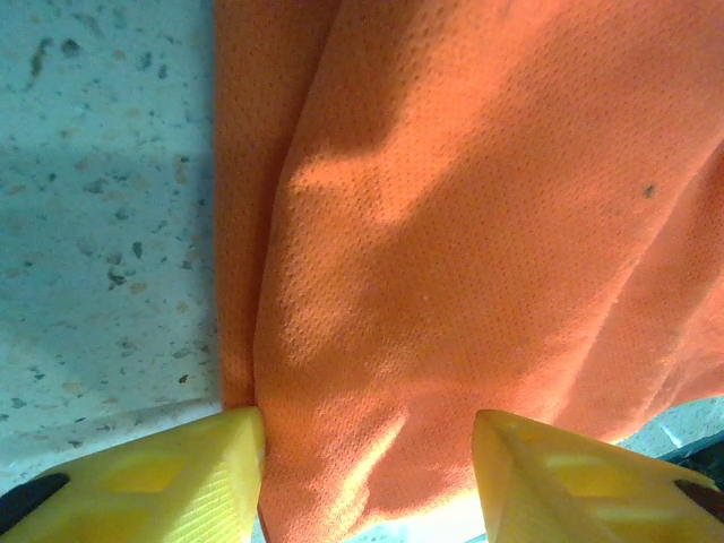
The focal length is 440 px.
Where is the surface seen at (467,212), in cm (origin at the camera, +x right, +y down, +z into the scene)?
(1.9, -1.1, 8.1)

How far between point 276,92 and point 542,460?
71mm

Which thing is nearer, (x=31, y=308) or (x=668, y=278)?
(x=31, y=308)

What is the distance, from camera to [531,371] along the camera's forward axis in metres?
0.102

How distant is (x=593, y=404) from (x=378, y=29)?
0.408ft

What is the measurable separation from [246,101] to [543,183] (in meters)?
0.054

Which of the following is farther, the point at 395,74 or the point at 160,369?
the point at 160,369

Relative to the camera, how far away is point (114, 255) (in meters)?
0.075

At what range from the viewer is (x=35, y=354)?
0.078 m

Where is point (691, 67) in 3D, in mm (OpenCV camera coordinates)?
(57, -35, 76)

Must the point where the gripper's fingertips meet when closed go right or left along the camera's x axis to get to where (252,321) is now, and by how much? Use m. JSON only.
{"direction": "left", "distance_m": 0.022}

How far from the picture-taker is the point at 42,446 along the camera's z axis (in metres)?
0.088

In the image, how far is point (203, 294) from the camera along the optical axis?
0.086m

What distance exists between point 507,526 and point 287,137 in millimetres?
74

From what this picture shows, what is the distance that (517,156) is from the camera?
78mm

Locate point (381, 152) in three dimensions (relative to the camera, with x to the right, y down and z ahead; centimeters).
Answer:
(0.3, -1.8, 6.8)

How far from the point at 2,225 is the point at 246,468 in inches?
2.24

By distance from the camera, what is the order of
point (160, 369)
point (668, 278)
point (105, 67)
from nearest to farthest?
point (105, 67), point (160, 369), point (668, 278)

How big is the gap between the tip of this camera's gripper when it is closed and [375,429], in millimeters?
5

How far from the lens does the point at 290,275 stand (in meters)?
0.076

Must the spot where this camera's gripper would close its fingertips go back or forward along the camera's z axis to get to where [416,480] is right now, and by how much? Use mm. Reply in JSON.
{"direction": "forward", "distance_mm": 22}

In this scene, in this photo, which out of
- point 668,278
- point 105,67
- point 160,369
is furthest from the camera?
point 668,278

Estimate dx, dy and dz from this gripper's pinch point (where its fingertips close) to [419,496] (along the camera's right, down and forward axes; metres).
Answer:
(0.014, 0.026, 0.025)

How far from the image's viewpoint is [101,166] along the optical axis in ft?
0.223

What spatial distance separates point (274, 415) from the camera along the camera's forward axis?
9.0cm

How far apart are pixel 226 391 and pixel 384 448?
0.131ft
